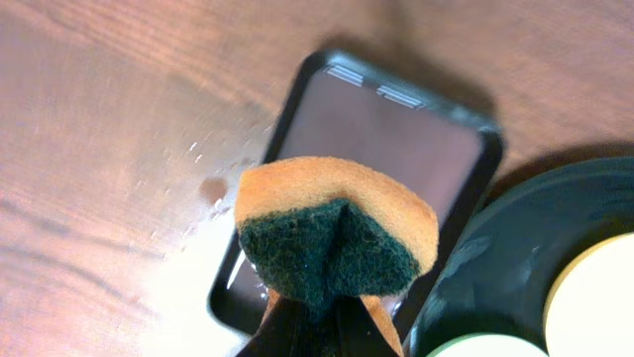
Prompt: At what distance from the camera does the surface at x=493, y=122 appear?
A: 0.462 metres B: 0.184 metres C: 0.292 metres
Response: C

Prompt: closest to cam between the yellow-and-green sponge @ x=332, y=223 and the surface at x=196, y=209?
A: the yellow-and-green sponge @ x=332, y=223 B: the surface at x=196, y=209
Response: A

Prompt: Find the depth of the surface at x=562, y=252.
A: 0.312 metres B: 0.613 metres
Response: A

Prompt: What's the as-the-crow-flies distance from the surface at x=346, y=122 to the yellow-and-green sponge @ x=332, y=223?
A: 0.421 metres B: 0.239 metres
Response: B

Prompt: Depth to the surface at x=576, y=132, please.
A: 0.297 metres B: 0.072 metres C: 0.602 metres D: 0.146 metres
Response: A

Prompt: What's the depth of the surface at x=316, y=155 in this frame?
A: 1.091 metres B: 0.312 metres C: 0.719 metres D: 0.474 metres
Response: B

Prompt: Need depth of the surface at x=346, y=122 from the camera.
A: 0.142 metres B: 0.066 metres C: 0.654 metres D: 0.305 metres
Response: D

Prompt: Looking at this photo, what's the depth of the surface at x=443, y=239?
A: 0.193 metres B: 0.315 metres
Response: B

